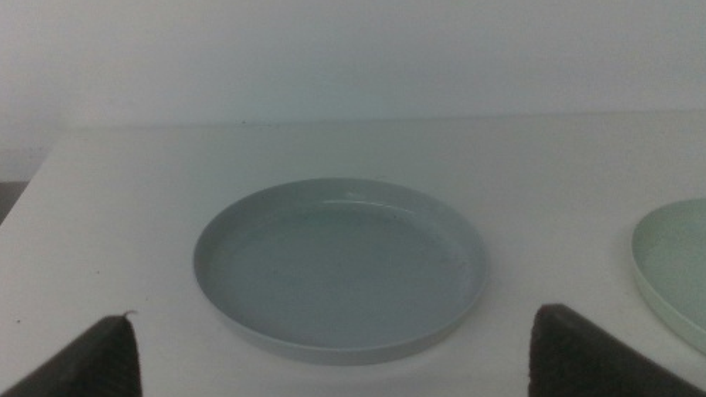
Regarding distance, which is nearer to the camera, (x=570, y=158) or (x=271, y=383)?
(x=271, y=383)

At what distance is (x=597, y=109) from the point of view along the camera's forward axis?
0.664 m

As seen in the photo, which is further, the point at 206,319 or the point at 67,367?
the point at 206,319

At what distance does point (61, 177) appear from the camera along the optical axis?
1.725ft

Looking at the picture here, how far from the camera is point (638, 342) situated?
1.207 feet

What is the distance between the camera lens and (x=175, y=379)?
0.334m

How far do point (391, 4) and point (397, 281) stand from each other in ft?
0.936

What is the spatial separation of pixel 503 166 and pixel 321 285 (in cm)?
22.7

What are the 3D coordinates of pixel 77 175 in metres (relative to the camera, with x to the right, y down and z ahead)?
(-0.233, -0.020, 0.531)

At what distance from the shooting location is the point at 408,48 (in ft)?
1.982

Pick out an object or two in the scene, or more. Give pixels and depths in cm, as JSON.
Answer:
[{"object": "grey-blue bowl", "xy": [343, 267], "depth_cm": 41.8}]

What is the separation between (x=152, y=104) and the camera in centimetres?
60.2

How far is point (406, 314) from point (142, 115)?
357 millimetres

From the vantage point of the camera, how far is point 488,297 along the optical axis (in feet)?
1.312

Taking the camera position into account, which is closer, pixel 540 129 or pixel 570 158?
pixel 570 158

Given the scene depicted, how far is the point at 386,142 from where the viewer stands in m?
0.593

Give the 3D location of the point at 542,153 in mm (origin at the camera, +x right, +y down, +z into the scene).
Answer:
(166, -39, 577)

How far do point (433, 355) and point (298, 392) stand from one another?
3.05 inches
